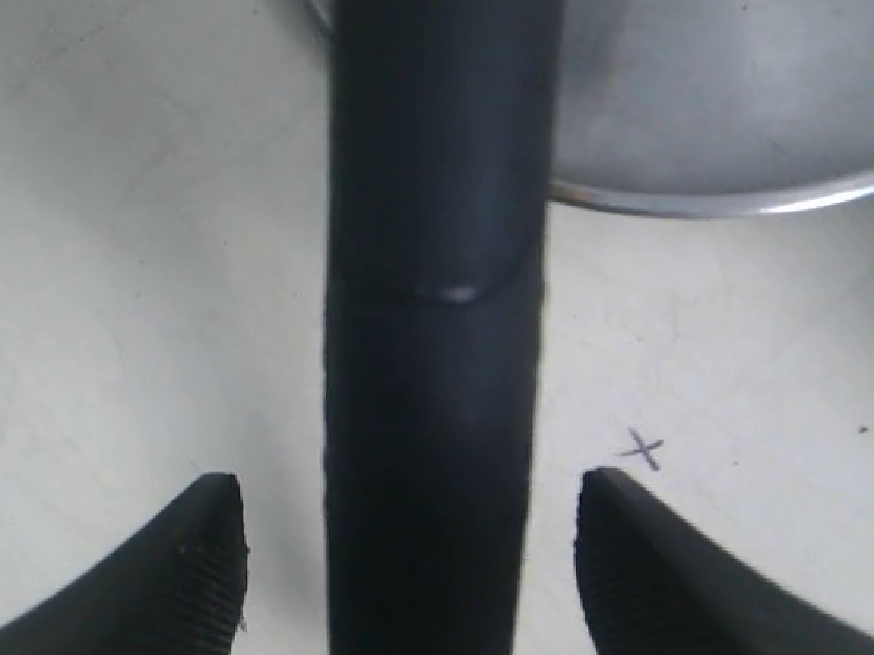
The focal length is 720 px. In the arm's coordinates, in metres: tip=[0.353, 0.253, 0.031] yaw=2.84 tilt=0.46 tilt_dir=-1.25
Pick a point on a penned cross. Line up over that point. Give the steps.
Penned cross: at (645, 449)
Going straight down, the gripper lands at: (459, 477)
Error right in the picture: about 0.039 m
Error up in the picture: about 0.009 m
Picture right, in the arm's axes = (cos(yaw), sin(yaw)) = (cos(2.84), sin(2.84)) = (-0.955, 0.297)
Picture up, in the arm's axes = (-sin(yaw), cos(yaw)) = (-0.297, -0.955)
Move = error right * picture right + error up * picture up = 0.039 * (-0.955, 0.297) + 0.009 * (-0.297, -0.955) = (-0.040, 0.003) m
New position = tip + move = (0.353, 0.253) + (-0.040, 0.003) = (0.313, 0.256) m
Distance to move = sqrt((-0.040)^2 + 0.003^2) = 0.040 m
Lined up before moving (within 0.02 m)? 0.040 >= 0.02, so no
